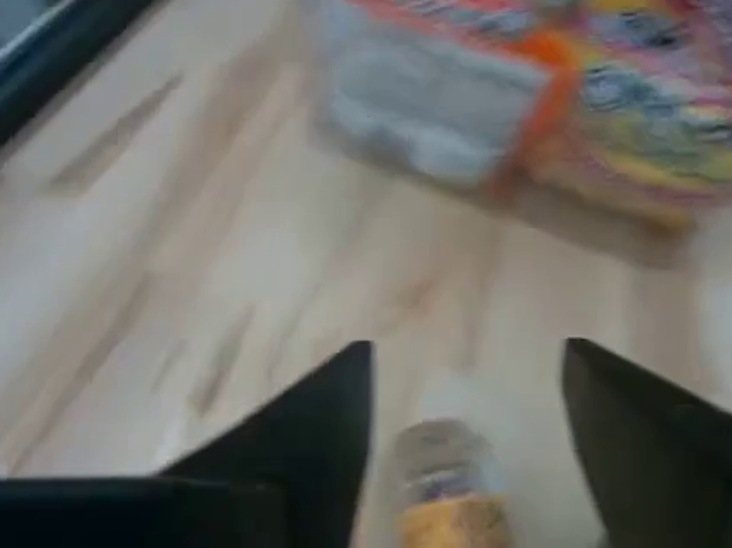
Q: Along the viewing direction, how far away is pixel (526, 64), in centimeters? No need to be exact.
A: 24 centimeters
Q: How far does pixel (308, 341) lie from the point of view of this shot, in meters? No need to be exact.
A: 0.25 meters
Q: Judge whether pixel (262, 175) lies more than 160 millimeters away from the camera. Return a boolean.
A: true
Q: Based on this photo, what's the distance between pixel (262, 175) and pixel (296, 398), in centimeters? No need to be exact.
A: 24 centimeters
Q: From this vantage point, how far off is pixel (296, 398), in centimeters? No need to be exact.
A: 8 centimeters
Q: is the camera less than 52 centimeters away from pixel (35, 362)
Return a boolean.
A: true
